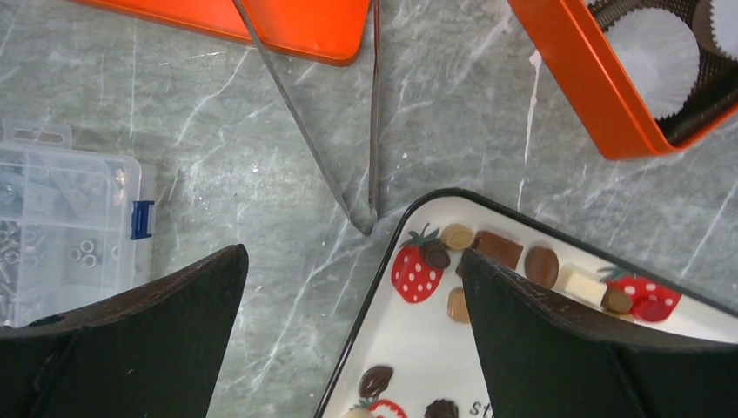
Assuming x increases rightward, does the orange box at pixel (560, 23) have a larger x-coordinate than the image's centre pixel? yes
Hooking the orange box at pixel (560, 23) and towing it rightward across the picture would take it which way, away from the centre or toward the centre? away from the centre
